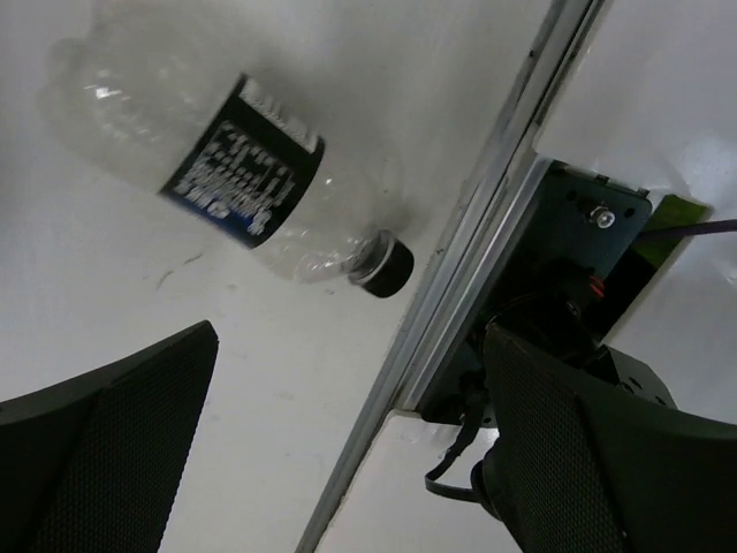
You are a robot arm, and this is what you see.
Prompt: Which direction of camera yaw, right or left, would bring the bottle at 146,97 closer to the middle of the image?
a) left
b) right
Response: a) left

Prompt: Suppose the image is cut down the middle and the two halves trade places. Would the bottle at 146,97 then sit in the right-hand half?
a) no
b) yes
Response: b) yes

